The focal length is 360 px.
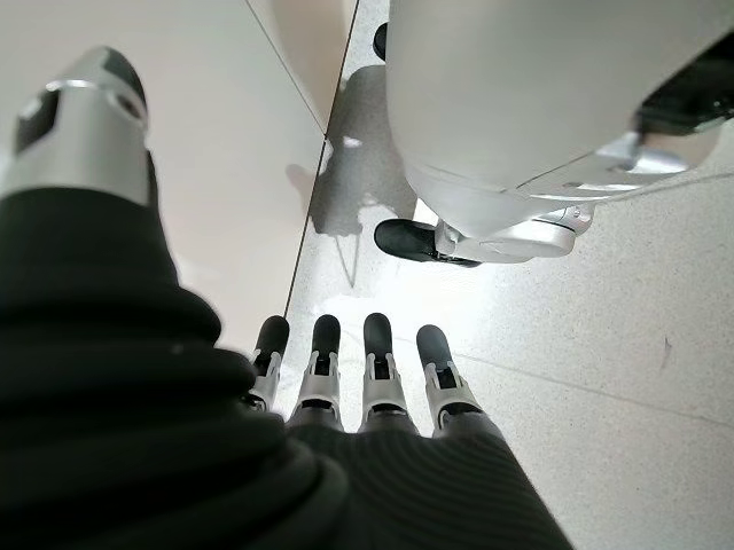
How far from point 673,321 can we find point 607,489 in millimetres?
296

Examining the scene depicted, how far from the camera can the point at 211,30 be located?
0.786 ft

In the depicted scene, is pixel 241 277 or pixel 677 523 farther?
pixel 677 523

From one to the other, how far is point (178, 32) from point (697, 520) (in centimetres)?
95.8

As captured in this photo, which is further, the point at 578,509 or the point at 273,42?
the point at 578,509

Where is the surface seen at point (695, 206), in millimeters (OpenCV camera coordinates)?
(561, -78, 593)

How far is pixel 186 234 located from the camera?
26.6 cm

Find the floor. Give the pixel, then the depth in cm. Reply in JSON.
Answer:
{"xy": [642, 344], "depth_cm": 60.4}

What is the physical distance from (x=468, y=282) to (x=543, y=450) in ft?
0.998

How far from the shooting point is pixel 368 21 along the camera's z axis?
24.09 inches

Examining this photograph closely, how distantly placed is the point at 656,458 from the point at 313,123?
75.8 cm

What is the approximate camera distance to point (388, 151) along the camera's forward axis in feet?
2.027

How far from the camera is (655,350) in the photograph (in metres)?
0.603

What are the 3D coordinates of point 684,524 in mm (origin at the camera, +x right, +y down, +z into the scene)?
(556, 440, 601)

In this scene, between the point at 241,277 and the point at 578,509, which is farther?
the point at 578,509

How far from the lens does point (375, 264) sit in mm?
624

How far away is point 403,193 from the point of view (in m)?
0.618

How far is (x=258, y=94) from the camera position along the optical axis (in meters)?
0.321
